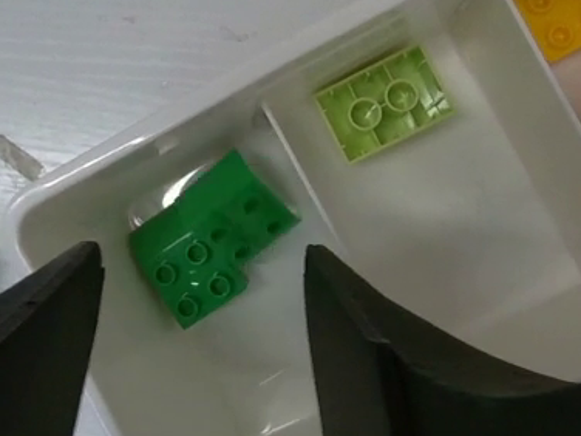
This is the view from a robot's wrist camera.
**Question:** If you cropped rows off the top of the photo one at a time, which of the dark green brick at [210, 238] or the lime brick at [383, 101] would disappear first?
**Answer:** the lime brick

**Question:** To pass between the lime brick at [383, 101] and the dark green brick at [210, 238] without going around either, which side of the lime brick at [383, 101] should the fingers skim past, left or right?
**Answer:** left

**Question:** If the dark green brick at [210, 238] were moved slightly leftward in the frame, would it get farther from the lime brick at [383, 101] in the image?
**Answer:** yes

**Question:** Zoomed in at the top of this image and scrolling down, which of the dark green brick at [210, 238] or the lime brick at [383, 101] comes into view first?
**Answer:** the lime brick

